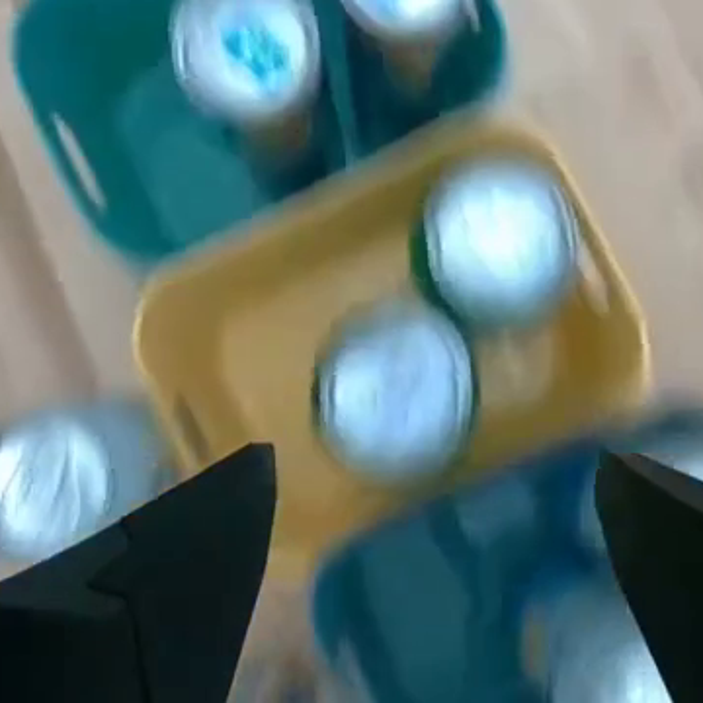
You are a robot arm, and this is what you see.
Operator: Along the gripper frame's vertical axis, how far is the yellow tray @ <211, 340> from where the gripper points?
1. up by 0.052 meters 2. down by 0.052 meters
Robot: 2. down by 0.052 meters
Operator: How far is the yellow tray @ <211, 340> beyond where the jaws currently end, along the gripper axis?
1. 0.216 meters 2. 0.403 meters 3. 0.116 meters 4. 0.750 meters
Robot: 1. 0.216 meters
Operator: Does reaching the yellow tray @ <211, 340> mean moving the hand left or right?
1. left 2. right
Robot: 1. left
